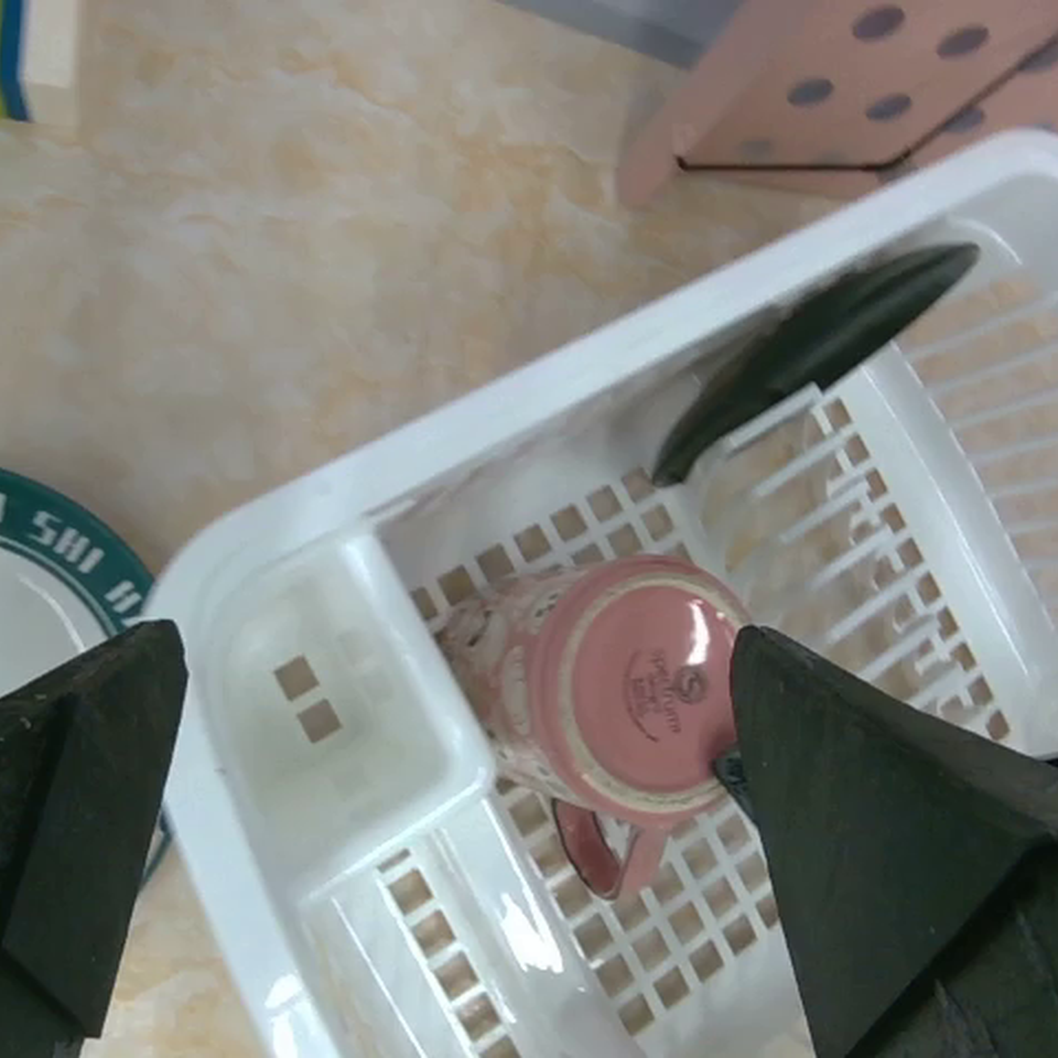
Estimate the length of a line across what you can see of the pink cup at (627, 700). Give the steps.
Real span: about 8.8 cm
Opposite edges: (563, 568), (685, 818)
Apparent span = sqrt((685 - 563)^2 + (818 - 568)^2) = 278 px
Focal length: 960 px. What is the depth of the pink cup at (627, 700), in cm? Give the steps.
Distance from the camera = focal length * real span / apparent span = 960 * 8.8 / 278 = 30.4 cm
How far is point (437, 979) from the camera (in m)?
0.387
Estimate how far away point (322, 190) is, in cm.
42.7
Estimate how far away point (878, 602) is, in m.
0.471
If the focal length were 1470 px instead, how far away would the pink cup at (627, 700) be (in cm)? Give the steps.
Distance from the camera = focal length * real span / apparent span = 1470 * 8.8 / 278 = 46.5 cm
